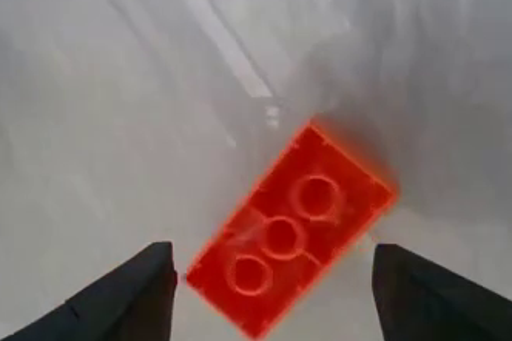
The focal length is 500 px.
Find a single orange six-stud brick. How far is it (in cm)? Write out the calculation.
Position in the image: (289, 230)
Opposite edges: (221, 311), (353, 157)
Apparent size = √((353 - 221)² + (311 - 157)²) = 203 px
Physical size ≈ 6.0 cm
Depth = focal length · physical size / apparent size = 500 · 6.0 / 203 = 14.8 cm
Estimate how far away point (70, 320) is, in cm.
7.1
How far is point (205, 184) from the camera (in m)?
0.172
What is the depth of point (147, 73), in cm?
17.0
